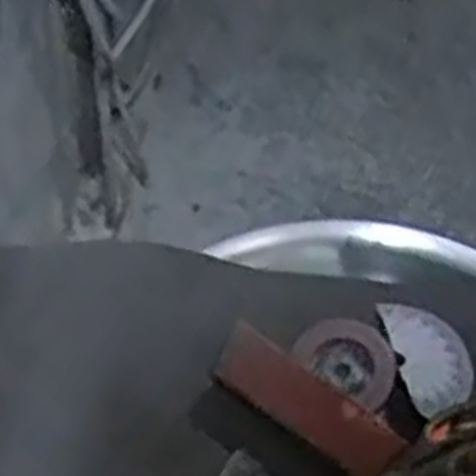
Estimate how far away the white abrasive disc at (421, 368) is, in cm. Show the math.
Edges: (385, 303), (434, 417)
Actual size ≈ 11.5 cm
Size in pixels = √((434 - 385)² + (417 - 303)²) = 124 px
Focal length ≈ 1080 px
Distance from the camera = focal length · actual size / size in pixels = 1080 · 11.5 / 124 = 100.2 cm
